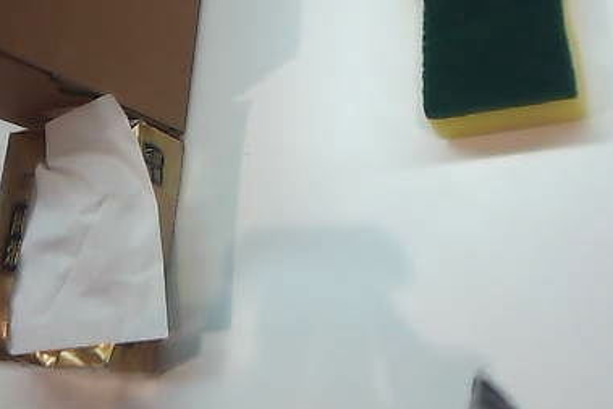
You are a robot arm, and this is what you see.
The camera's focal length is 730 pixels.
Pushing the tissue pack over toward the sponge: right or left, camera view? right
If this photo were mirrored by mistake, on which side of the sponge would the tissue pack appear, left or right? right
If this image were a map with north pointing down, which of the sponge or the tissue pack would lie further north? the tissue pack
